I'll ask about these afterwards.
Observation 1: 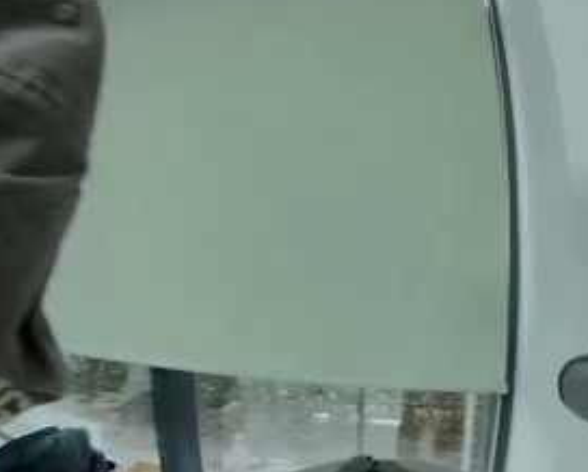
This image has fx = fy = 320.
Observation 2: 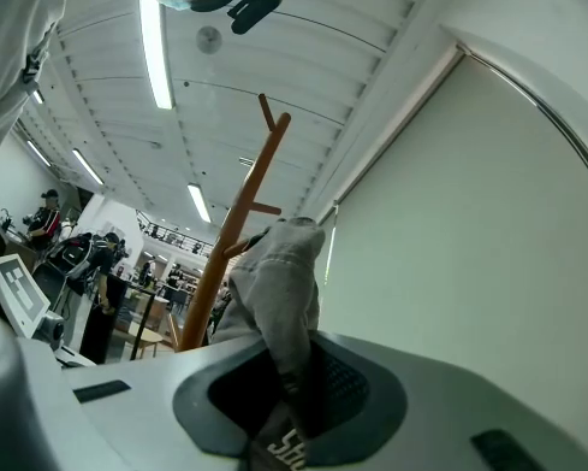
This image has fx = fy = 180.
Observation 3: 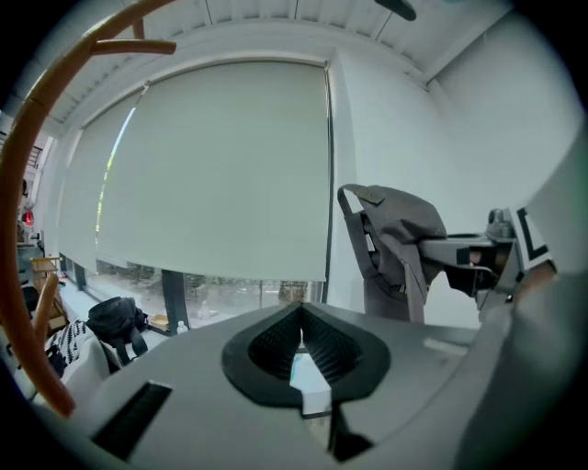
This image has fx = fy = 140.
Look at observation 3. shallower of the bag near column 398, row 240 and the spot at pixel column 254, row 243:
The bag near column 398, row 240.
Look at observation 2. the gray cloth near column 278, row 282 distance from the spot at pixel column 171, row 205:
4.564 meters.
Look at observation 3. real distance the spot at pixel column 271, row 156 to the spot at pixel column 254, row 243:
0.457 meters.
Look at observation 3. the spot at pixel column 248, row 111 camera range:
0.649 meters.
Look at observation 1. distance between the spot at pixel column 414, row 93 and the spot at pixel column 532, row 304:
0.541 meters.
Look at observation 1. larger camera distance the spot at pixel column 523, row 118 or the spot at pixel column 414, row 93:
The spot at pixel column 414, row 93.
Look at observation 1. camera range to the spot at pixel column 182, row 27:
1.003 meters.
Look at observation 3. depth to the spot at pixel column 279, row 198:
0.663 meters.
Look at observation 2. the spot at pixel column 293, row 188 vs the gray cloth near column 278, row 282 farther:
The spot at pixel column 293, row 188.
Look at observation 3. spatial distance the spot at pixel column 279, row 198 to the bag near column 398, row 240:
0.583 meters.
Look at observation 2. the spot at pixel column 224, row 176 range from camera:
2.638 meters.
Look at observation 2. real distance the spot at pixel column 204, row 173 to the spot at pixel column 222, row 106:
1.302 meters.
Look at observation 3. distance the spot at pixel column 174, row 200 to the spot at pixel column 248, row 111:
0.673 meters.
